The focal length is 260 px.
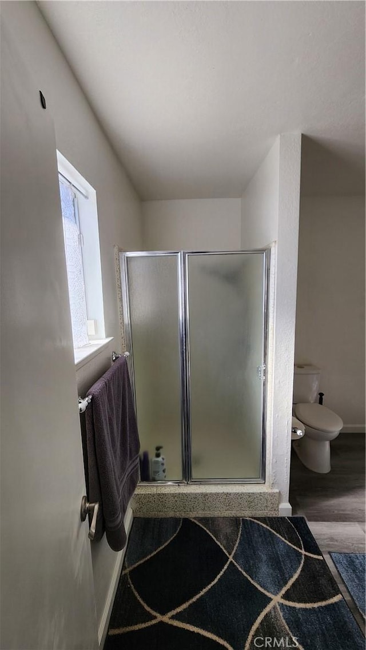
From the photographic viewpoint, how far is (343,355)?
2705mm

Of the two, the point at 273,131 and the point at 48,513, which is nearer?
the point at 48,513

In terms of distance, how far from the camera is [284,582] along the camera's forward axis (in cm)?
134

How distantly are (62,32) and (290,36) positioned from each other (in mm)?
753

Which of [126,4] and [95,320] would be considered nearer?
[126,4]

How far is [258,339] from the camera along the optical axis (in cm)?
179

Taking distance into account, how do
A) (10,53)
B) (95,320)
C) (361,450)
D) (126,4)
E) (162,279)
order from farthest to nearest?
(361,450), (162,279), (95,320), (126,4), (10,53)

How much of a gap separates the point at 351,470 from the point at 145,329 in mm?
2082

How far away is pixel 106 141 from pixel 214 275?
0.98 m

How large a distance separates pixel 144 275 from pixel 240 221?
1.36m

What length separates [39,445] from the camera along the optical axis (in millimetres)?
508

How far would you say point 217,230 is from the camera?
8.59ft

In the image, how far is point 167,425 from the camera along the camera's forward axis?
192 centimetres

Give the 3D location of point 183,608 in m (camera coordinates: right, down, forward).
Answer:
(0.00, 1.35, 1.25)

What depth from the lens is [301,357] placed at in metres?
2.71

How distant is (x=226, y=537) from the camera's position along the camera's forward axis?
1620 millimetres

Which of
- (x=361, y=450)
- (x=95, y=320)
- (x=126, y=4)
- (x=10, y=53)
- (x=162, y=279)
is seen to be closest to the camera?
(x=10, y=53)

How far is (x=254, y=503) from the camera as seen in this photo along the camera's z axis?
1777 millimetres

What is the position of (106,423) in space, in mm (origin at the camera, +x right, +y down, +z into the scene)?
(-303, 392, 1041)

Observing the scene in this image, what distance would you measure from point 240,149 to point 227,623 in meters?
2.49

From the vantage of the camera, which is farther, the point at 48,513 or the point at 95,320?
the point at 95,320

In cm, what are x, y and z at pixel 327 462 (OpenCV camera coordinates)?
(119, 114, 217)

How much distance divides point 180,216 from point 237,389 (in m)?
1.75
